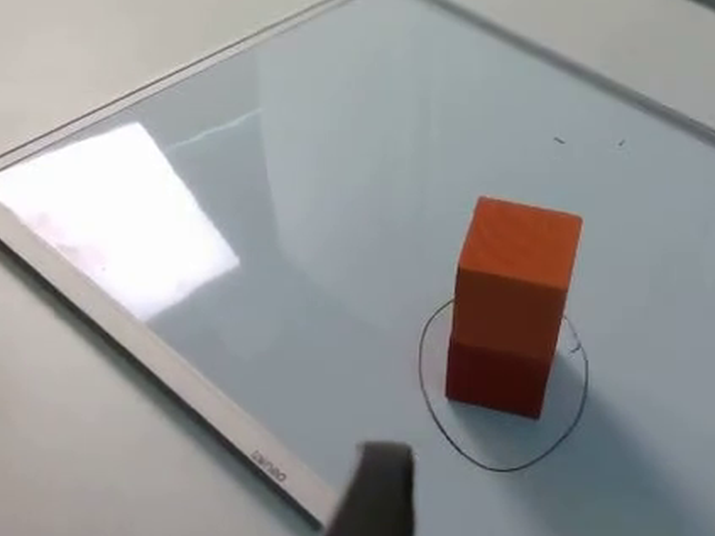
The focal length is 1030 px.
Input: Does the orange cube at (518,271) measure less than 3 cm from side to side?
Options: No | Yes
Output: No
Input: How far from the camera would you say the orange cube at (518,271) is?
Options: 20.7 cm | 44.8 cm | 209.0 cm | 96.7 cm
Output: 44.8 cm
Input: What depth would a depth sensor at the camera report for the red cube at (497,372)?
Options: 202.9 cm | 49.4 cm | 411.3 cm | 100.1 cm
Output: 49.4 cm
